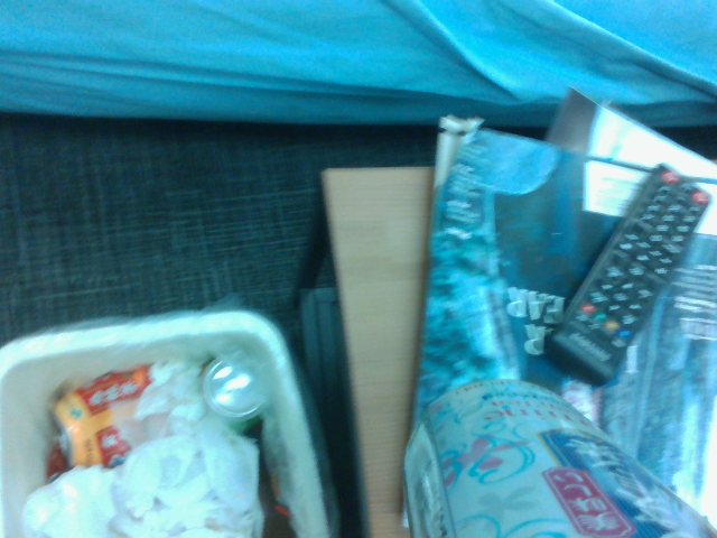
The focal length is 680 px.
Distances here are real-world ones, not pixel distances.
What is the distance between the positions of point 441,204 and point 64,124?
2.446 ft

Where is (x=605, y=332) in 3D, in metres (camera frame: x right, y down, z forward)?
(0.162, 0.040, 0.447)

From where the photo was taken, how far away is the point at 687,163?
50.9 cm

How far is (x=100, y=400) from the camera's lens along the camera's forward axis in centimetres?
60.2

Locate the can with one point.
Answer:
(527, 470)

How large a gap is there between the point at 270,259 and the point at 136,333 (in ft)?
1.629

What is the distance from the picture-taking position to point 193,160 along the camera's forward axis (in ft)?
3.375

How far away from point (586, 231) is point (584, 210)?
0.016 metres

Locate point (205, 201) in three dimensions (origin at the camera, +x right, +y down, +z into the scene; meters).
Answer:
(-0.229, -0.104, 1.021)

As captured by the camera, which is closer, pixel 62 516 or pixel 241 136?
pixel 62 516

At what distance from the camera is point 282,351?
1.752 feet

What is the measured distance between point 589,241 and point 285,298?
0.614 meters

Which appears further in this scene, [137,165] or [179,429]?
[137,165]

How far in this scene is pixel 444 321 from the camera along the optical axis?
0.447 meters

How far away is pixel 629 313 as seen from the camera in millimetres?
453

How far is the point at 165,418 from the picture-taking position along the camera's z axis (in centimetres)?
60.7

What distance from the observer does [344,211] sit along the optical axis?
1.529 ft

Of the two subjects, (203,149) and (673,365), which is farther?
(203,149)
